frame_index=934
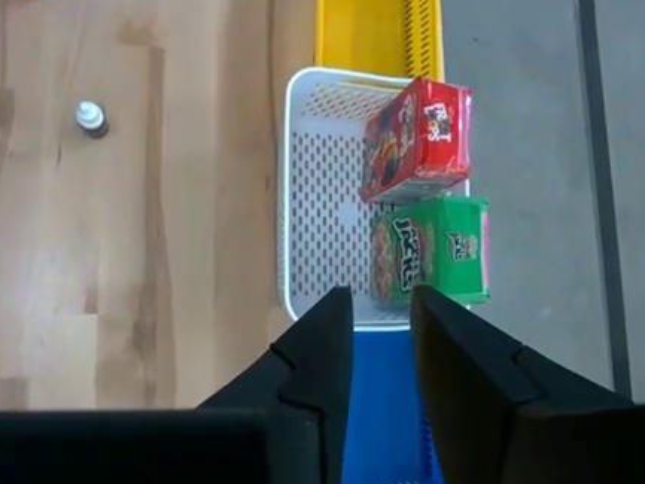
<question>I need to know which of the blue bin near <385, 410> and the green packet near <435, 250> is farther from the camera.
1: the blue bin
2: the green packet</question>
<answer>1</answer>
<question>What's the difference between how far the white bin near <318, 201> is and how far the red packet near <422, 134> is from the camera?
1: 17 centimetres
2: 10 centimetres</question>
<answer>2</answer>
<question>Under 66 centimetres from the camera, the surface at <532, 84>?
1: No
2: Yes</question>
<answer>1</answer>
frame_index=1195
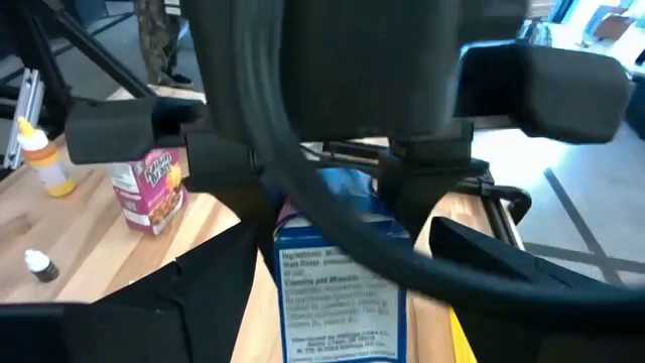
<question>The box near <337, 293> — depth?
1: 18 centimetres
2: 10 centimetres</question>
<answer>2</answer>
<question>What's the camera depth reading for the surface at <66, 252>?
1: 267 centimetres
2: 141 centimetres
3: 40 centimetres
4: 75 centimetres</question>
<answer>3</answer>
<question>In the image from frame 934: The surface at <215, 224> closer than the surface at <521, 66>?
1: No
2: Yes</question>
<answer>2</answer>
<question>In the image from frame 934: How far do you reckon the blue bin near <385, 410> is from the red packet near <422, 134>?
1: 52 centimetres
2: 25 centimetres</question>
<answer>2</answer>
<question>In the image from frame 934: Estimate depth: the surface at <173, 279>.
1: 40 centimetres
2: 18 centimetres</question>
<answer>1</answer>
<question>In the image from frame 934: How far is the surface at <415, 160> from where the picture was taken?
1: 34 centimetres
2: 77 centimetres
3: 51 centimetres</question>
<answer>1</answer>
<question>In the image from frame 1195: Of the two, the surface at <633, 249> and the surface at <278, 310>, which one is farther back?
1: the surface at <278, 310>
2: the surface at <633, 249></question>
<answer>2</answer>
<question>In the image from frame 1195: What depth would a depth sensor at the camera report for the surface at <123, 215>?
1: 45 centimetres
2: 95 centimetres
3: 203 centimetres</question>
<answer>1</answer>
